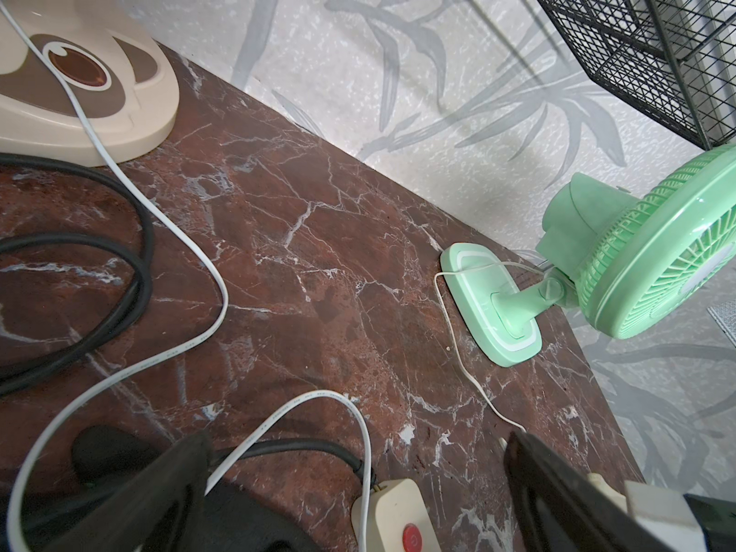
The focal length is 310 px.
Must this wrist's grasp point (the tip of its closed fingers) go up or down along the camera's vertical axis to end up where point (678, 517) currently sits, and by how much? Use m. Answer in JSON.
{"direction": "down", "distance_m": 0.041}

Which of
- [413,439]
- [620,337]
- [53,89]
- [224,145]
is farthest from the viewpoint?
[620,337]

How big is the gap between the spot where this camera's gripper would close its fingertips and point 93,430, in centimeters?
15.0

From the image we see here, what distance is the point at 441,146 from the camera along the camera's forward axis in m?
0.530

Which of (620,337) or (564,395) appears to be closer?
(620,337)

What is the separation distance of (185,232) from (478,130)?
0.467m

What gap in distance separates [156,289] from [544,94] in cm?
57.0

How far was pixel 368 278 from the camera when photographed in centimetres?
36.1

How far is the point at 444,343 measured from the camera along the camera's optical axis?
15.40 inches

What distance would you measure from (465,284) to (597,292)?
156mm

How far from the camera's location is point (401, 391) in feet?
1.010

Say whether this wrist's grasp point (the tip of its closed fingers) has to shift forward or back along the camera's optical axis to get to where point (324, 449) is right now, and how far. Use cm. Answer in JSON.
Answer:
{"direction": "forward", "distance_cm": 11.4}

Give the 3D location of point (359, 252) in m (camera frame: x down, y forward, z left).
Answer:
(-0.026, 0.374, 0.011)

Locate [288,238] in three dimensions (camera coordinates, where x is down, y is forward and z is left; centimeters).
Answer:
(-3.5, 31.2, 8.1)

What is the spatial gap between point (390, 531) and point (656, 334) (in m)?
0.732

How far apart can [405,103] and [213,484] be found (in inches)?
18.87

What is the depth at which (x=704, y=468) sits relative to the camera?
56.1cm

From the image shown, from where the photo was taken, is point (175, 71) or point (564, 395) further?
point (564, 395)

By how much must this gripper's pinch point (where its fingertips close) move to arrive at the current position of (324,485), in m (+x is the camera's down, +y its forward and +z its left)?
(0.089, 0.125, 0.028)

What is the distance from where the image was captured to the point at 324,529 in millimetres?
206

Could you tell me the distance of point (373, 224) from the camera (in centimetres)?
42.3

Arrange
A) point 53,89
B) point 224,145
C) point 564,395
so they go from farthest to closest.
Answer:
1. point 564,395
2. point 224,145
3. point 53,89

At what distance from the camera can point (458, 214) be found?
2.160 feet

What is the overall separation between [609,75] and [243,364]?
47.3 cm

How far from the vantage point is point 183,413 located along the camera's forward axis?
0.188 m

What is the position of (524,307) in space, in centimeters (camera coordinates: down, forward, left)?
(4.2, 46.2, -22.8)
